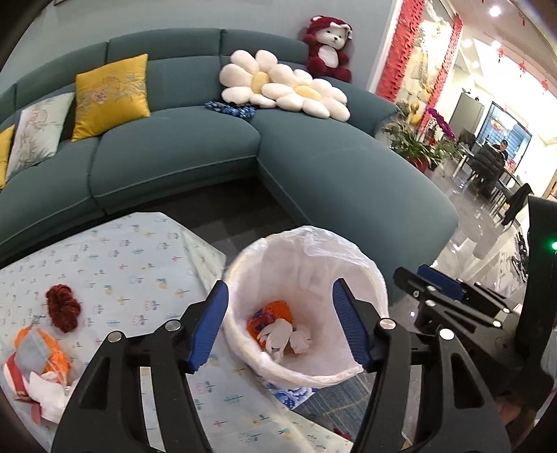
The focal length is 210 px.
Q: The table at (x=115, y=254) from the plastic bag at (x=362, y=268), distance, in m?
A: Straight line: 0.429m.
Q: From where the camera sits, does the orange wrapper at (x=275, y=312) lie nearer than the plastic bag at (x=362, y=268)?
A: nope
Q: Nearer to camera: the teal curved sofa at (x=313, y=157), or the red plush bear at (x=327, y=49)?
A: The teal curved sofa is closer to the camera.
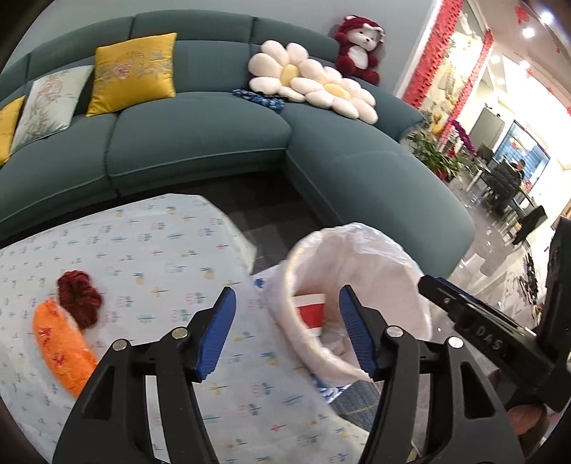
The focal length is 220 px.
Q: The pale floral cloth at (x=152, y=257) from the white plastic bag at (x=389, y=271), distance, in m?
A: Straight line: 0.388m.
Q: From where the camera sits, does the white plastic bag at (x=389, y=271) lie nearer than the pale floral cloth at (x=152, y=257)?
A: nope
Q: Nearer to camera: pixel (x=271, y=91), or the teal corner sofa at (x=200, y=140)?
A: The teal corner sofa at (x=200, y=140) is closer to the camera.
